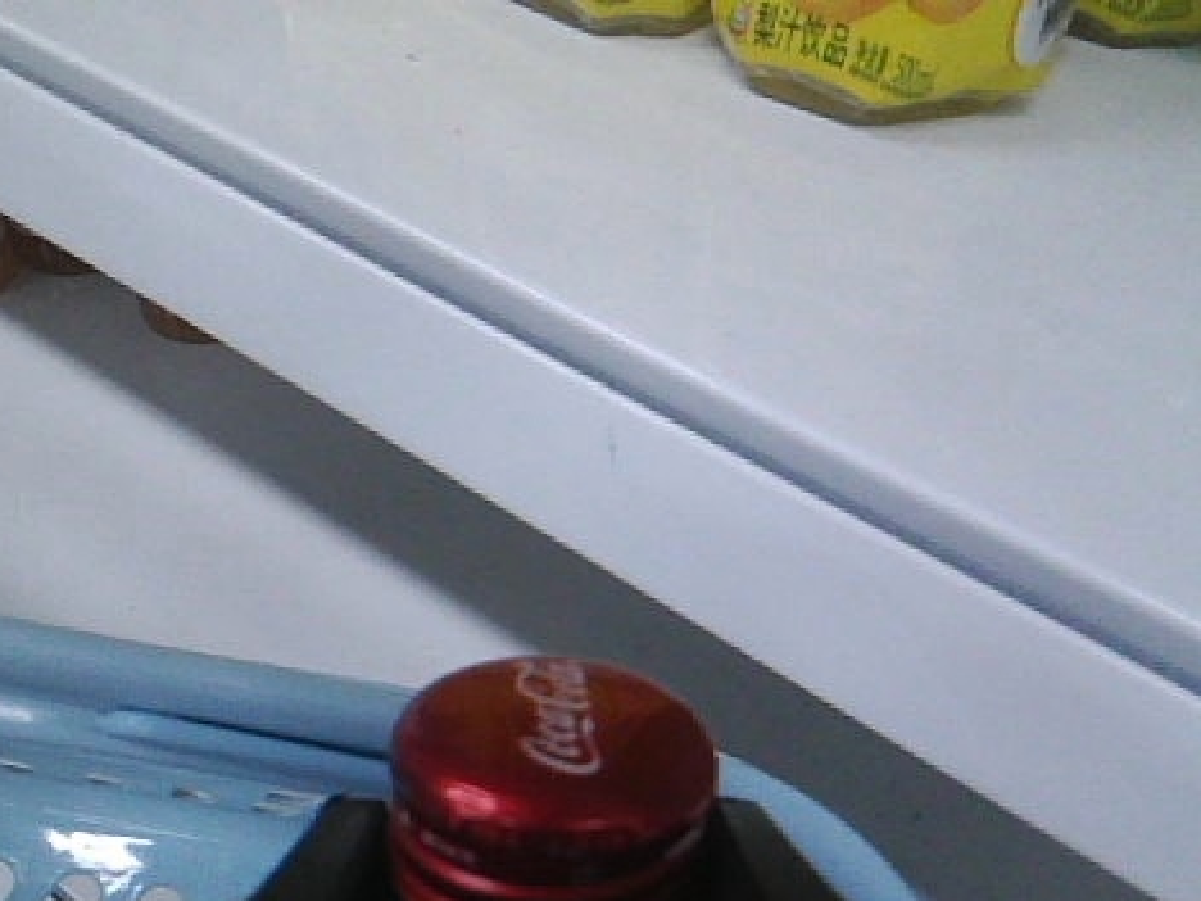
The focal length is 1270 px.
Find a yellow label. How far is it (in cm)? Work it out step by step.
Position in the image: (873, 52)
Endpoints: (735, 55), (1050, 55)
Span in pixels = 1050 - 735 = 315 px
Actual span ≈ 6.4 cm
Depth = focal length · actual span / span in pixels = 1270 · 6.4 / 315 = 25.8 cm
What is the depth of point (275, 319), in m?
0.244
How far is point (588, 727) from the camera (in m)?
0.107
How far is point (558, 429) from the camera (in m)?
0.217
